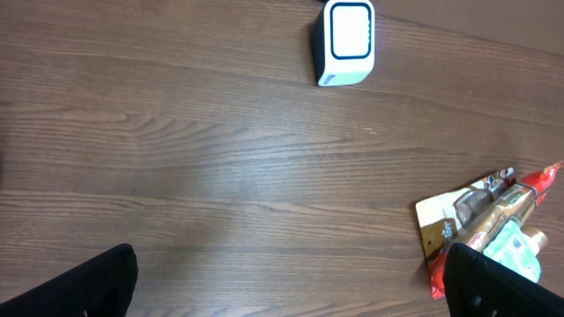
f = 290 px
> How far away does pixel 401,169 sit from the point where this was shot?
A: 7.2 inches B: 12.3 inches C: 21.1 inches
C
> Who's farther from the camera here, pixel 73,297 or pixel 419,300?
A: pixel 419,300 B: pixel 73,297
A
> I want to know how far pixel 300,112 is from the camera.
A: 10.0 inches B: 19.7 inches
B
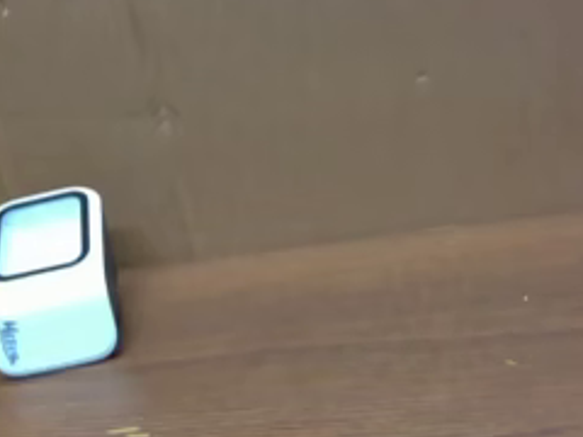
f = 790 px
> How far away does pixel 557,127 sit from the point where this was shot?
A: 47.1 inches B: 23.5 inches C: 11.7 inches D: 5.8 inches
B
> Who's farther from the camera here, pixel 496,348 or pixel 176,25?
A: pixel 176,25 B: pixel 496,348
A
> I want to know how far pixel 253,360 is from the camera.
A: 5.7 inches B: 19.1 inches C: 10.5 inches
B
